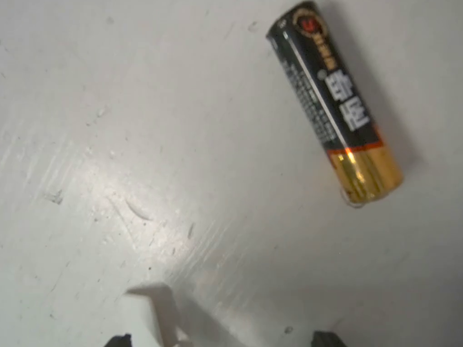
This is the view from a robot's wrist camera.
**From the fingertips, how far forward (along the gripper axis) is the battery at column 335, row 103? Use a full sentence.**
The battery at column 335, row 103 lies ahead of the gripper tips, along the gripper axis, by 1.4 cm.

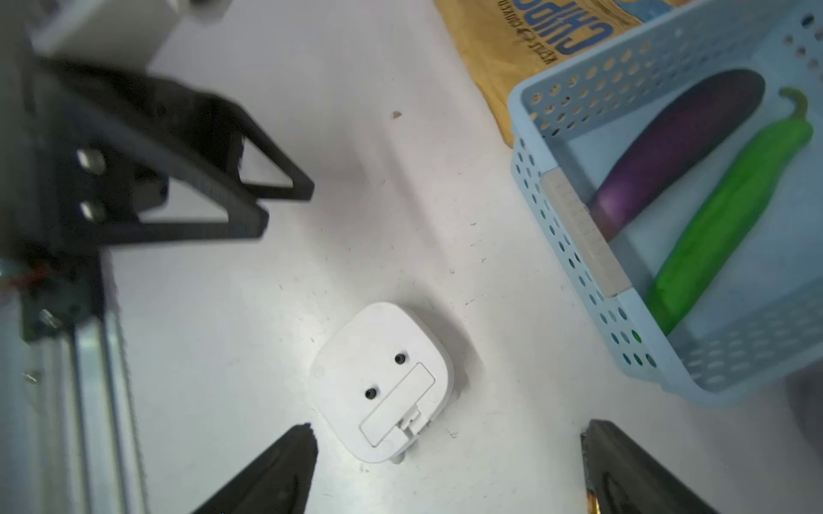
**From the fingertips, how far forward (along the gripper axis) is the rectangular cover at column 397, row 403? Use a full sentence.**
The rectangular cover at column 397, row 403 lies ahead of the gripper tips, along the gripper axis, by 7.2 cm.

